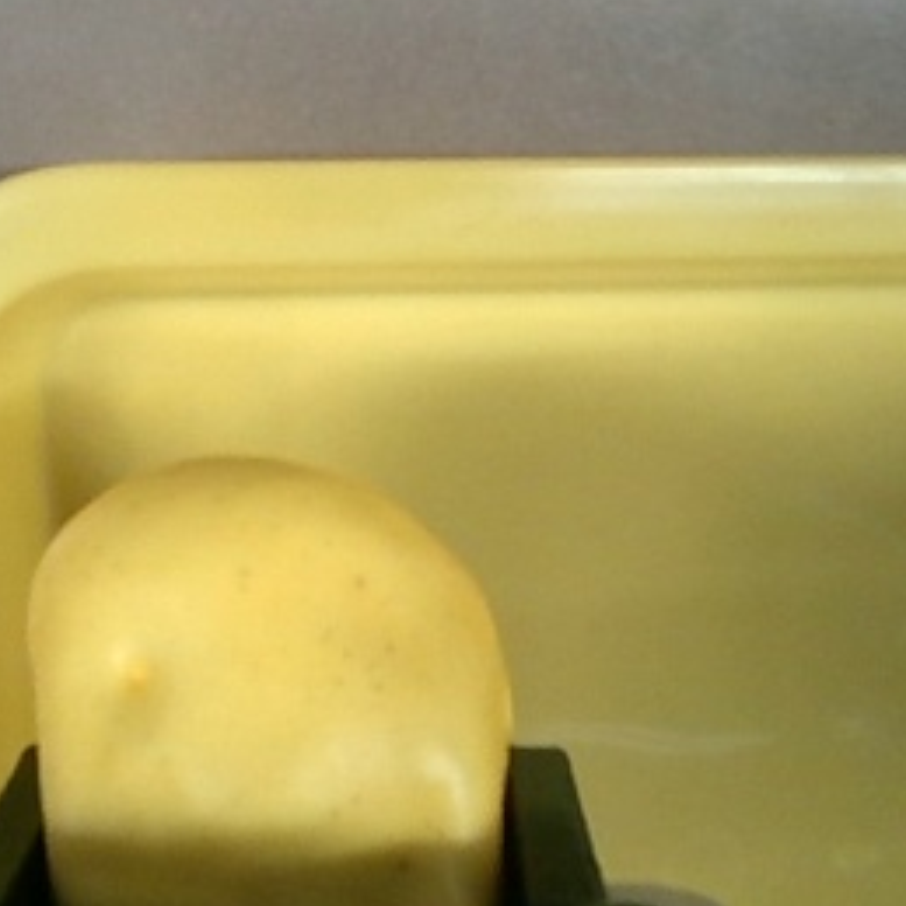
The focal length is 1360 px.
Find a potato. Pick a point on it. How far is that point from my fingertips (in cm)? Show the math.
Where the fingertips would meet: pixel (296, 877), depth ~ 16.4 cm
Potato: pixel (264, 788), depth ~ 12.7 cm
Ahead = object depth - fingertip depth = 12.7 - 16.4 = -3.7 cm
Right of the fingertips ~ -0.1 cm
Down from the fingertips ~ -2.3 cm
Distance = sqrt(ahead**2 + right**2 + down**2) = sqrt((-3.7)**2 + (-0.1)**2 + (-2.3)**2) = 4.4 cm
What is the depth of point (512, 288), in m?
0.205
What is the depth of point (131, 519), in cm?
13.9
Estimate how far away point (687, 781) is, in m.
0.222
